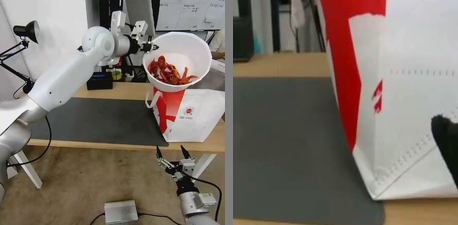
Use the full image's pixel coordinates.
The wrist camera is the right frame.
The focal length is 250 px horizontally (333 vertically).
How far does the camera sit from the bag @ 448,64? Use a full sentence.
Answer:
Along the camera's viewing axis, the bag @ 448,64 is 254 millimeters out.
How far does the mat @ 264,141 lie from the point of view of this shot? Use a full sentence.
Answer:
The mat @ 264,141 has a depth from the camera of 389 millimeters.
Which sits closer to the camera, pixel 349,208 or pixel 317,150, in this frame? Use a full sentence.
Answer:
Between pixel 317,150 and pixel 349,208, the nearer to the camera turns out to be pixel 349,208.
If I'm looking through this camera, how far away is pixel 380,85? Use a full sentence.
Answer:
The picture puts pixel 380,85 at a depth of 256 millimeters.
Which has the lower depth value, pixel 261,137 or pixel 425,89? Use a full sentence.
Answer:
For pixel 261,137 versus pixel 425,89, closer to the camera is pixel 425,89.
